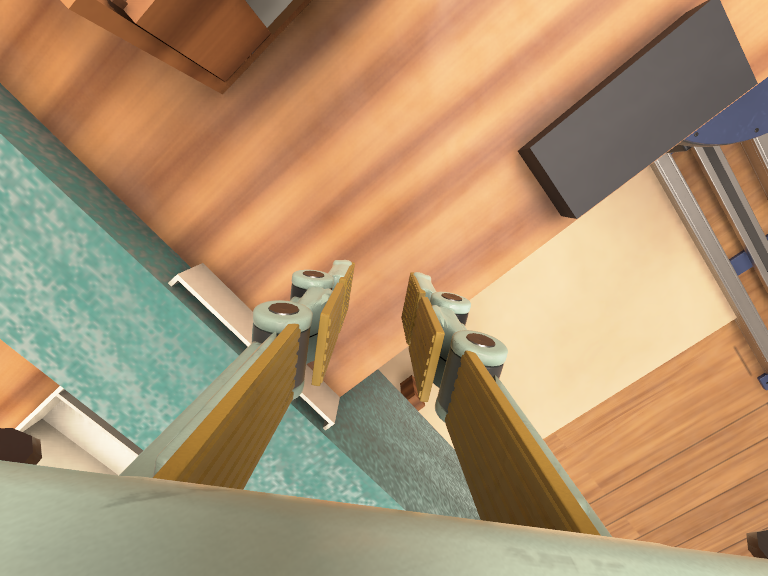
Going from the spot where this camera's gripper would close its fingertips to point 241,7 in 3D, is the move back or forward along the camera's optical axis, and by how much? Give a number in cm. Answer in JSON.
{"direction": "back", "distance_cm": 2.7}

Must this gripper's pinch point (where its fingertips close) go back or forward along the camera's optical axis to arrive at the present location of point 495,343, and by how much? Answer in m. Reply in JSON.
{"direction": "back", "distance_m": 0.071}

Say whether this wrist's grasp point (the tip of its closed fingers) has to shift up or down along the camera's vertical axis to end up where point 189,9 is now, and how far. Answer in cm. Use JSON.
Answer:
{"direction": "up", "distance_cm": 13.2}

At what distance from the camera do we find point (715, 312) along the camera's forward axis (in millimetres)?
1058

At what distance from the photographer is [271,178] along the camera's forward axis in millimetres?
250

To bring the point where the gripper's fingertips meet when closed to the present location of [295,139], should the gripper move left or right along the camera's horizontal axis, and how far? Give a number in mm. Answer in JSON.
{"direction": "left", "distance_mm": 59}

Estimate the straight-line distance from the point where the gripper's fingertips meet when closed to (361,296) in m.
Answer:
0.078

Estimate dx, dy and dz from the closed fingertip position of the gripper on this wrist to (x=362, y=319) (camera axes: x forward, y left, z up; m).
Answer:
(0.083, 0.014, -0.017)

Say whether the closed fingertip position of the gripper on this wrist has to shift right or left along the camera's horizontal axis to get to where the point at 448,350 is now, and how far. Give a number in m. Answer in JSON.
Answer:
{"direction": "right", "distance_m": 0.030}

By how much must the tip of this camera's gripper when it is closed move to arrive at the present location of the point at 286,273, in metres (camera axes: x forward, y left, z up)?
(0.071, 0.074, 0.020)

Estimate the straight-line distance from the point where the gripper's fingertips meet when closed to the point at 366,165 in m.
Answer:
0.109

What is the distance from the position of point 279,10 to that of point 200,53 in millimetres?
50

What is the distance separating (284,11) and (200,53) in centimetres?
5.1

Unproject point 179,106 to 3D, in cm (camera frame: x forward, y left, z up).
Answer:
(23.6, 14.1, 12.5)

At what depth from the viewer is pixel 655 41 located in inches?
8.49

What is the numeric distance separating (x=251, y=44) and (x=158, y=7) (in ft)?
0.240

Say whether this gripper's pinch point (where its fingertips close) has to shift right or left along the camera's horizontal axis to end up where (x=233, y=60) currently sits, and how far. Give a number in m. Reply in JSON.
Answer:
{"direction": "left", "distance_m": 0.086}

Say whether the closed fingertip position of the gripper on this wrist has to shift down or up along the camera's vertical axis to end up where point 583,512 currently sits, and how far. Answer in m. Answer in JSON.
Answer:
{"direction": "down", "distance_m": 0.033}

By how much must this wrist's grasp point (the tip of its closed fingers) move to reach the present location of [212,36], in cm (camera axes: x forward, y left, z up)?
(-2.5, 8.4, 13.7)

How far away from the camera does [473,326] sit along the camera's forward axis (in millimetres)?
1068
